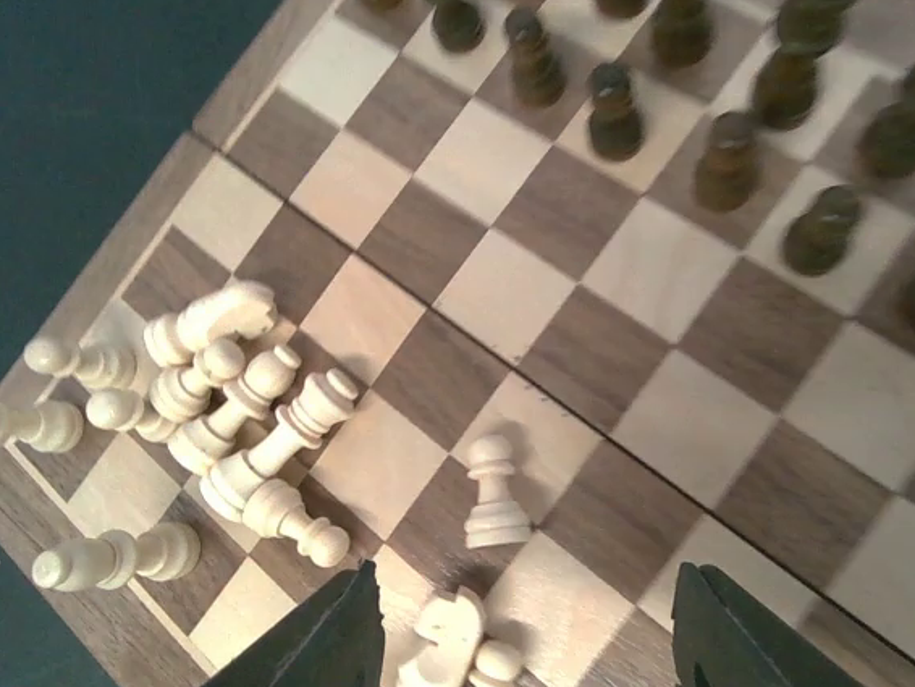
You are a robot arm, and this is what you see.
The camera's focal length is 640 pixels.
The span of the pale cream turned chessman at pixel [162, 555] along its longest direction is 4 cm.
